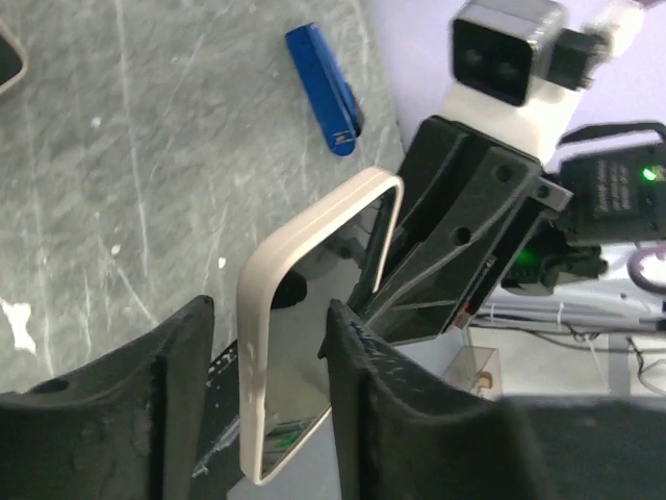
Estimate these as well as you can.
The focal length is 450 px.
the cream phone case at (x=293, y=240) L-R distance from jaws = right by 0.3 in
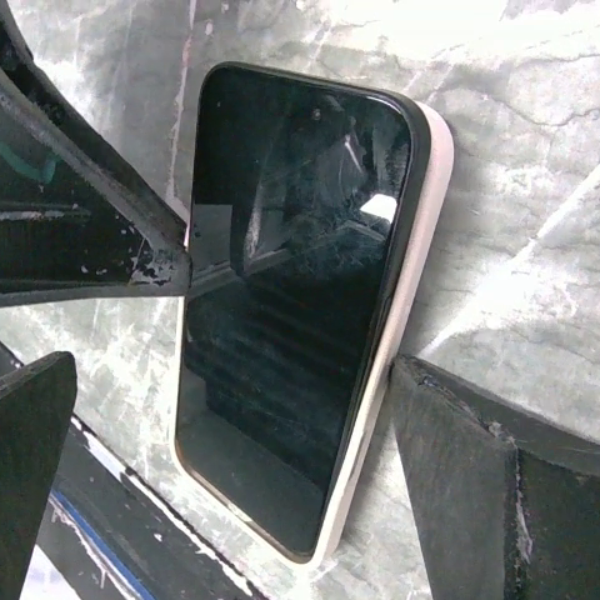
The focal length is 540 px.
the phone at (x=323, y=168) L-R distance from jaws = right by 0.9 in
